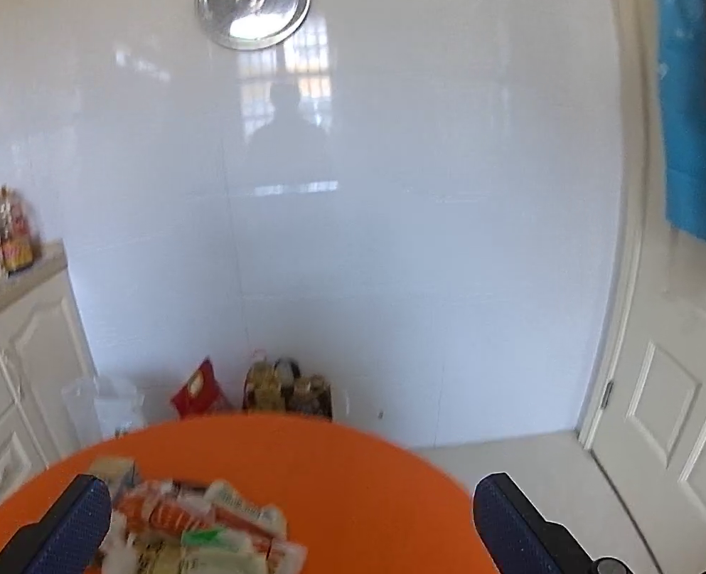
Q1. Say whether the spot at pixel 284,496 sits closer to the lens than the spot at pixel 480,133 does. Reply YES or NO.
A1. YES.

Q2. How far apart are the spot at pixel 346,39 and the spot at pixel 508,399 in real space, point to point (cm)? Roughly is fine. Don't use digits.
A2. One hundred twenty-two centimetres.

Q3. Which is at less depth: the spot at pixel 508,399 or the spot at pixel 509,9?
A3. The spot at pixel 509,9.

